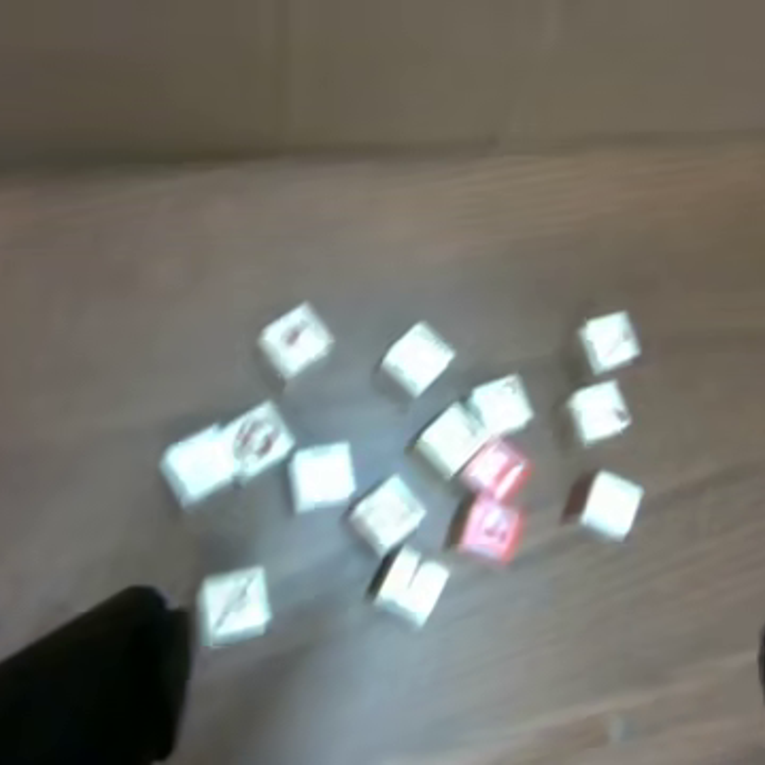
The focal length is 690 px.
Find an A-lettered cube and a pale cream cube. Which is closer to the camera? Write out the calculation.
A-lettered cube: pixel (234, 606), depth ~ 35.5 cm
Pale cream cube: pixel (419, 358), depth ~ 41.3 cm
Depths: 35.5 < 41.3
Closer to the camera: A-lettered cube
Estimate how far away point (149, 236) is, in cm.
42.4
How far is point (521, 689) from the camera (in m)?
0.407
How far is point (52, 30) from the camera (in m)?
0.312
